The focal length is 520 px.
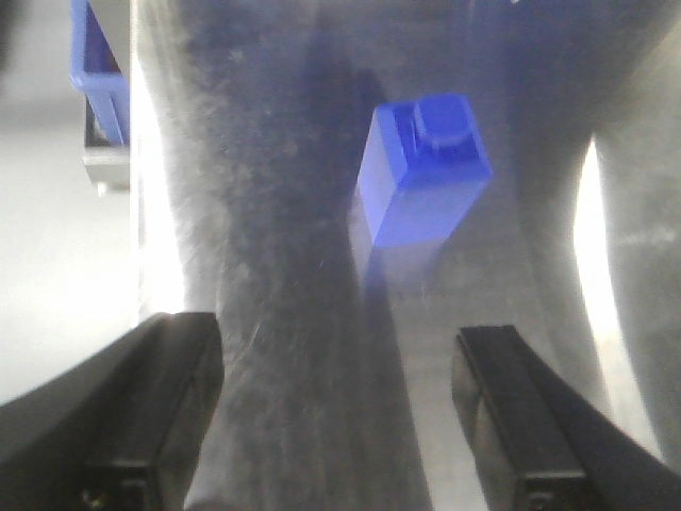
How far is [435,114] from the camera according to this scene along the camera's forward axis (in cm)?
22.1

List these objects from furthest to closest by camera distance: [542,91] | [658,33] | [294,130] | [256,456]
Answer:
[658,33], [542,91], [294,130], [256,456]

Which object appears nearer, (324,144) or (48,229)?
(324,144)

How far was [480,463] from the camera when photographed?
94 millimetres

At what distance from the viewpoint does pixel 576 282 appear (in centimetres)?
28.9

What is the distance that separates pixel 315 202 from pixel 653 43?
27.5 centimetres

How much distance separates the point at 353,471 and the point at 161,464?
18.4cm

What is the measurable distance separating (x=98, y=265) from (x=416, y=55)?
863mm

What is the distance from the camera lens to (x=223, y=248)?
0.918ft

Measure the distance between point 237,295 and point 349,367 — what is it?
6.8cm

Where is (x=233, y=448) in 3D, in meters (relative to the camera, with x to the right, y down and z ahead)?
(-0.043, 0.099, 0.241)

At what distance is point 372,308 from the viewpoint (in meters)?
0.274

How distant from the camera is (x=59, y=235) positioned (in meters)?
1.037

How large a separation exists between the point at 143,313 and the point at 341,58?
199mm

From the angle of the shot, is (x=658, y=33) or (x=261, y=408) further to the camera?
(x=658, y=33)

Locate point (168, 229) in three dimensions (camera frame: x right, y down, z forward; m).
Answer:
(-0.085, -0.001, 0.282)

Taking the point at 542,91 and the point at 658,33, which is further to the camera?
the point at 658,33

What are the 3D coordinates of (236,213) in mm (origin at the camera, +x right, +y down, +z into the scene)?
(-50, -10, 289)

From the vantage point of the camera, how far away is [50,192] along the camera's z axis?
1072mm

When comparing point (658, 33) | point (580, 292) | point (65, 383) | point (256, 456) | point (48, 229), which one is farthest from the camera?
point (48, 229)

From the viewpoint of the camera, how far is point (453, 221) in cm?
27.4

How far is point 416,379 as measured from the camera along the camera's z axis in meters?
0.261

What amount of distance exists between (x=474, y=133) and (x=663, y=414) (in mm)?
174
